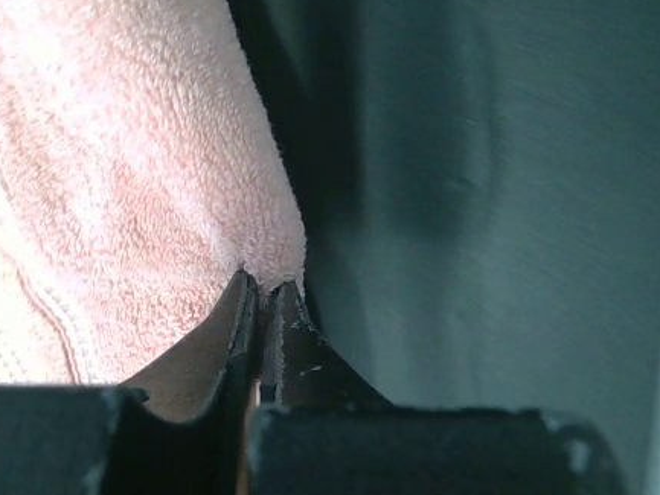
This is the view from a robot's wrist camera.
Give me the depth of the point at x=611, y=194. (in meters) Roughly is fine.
Its depth is about 0.16m.
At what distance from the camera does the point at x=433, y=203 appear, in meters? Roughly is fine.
It's roughly 0.16m from the lens.
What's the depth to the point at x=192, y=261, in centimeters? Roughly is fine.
16cm.
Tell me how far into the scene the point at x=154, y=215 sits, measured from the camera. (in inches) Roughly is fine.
Roughly 6in from the viewpoint.
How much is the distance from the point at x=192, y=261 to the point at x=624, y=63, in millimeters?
That's roughly 118mm.
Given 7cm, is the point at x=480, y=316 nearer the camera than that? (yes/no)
No
